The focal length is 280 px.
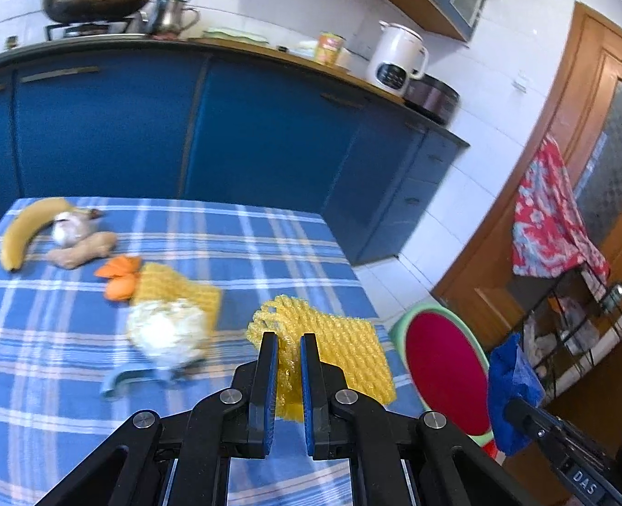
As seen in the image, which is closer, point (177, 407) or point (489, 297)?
point (177, 407)

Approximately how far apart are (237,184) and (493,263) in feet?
4.018

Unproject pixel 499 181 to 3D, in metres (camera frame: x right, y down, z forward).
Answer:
(0.911, -0.353, 1.118)

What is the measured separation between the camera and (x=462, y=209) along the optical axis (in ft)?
4.255

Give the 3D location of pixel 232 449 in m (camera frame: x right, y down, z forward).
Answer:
(-0.021, 0.054, 0.062)

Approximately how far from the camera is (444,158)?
1203 mm

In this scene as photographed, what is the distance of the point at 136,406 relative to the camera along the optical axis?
171 millimetres

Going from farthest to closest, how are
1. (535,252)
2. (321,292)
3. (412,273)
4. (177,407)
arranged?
(412,273), (535,252), (321,292), (177,407)

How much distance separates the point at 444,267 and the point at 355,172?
0.845 metres

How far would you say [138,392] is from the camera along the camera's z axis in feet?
0.593

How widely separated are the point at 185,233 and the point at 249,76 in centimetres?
38.0

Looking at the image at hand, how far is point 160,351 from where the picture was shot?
0.173 meters

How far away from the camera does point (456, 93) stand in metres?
1.075

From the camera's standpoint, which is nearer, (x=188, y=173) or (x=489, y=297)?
(x=188, y=173)

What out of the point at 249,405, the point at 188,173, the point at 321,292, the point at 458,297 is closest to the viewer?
the point at 249,405

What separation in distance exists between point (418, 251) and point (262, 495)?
1537mm

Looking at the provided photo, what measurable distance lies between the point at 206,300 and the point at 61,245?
203 mm

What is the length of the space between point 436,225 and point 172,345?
1.488m

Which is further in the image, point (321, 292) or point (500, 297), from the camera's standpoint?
point (500, 297)

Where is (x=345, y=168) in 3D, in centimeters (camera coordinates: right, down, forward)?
(11.1, -26.9, 87.1)

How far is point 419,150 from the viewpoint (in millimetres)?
1036

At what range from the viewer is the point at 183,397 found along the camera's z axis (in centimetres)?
19.6

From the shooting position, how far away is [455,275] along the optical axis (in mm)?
1365
